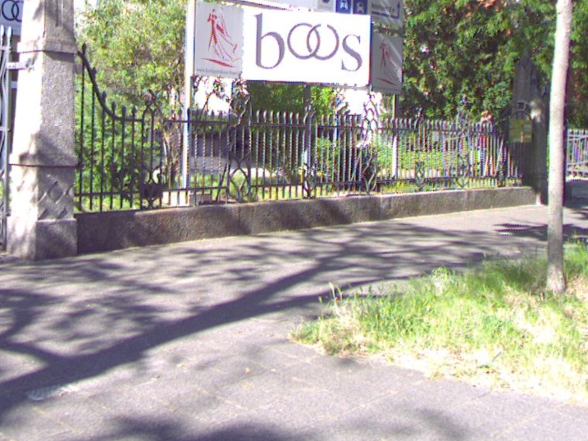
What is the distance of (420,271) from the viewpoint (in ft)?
26.7

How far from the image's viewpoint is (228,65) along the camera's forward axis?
11.6 meters

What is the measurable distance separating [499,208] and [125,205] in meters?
7.03

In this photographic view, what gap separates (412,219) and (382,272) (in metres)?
4.48

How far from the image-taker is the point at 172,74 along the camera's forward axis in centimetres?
1220

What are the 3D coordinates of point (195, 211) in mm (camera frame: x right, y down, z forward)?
(-1091, -79, 9135)

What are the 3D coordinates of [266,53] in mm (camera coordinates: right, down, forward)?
(-401, -2337, 11991)

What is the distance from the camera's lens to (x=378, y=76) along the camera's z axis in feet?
48.3

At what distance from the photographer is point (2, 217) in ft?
25.2

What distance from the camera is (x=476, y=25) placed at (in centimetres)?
2745

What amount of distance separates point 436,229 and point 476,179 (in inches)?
222

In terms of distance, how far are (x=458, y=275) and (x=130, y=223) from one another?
10.4ft

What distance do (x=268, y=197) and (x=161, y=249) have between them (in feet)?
13.7

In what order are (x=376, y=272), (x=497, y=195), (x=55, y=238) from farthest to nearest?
(x=497, y=195) → (x=376, y=272) → (x=55, y=238)

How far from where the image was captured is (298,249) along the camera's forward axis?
8.88 metres

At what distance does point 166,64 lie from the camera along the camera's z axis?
1238 cm

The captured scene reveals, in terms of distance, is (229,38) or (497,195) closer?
(229,38)

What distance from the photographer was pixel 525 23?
26855 millimetres

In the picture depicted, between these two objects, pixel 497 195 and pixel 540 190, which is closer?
pixel 497 195

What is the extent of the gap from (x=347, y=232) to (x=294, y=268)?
2799mm

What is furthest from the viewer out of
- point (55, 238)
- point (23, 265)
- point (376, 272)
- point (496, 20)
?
point (496, 20)

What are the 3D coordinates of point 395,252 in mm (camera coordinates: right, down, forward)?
(1030, 310, 9186)

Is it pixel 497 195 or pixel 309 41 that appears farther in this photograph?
pixel 497 195
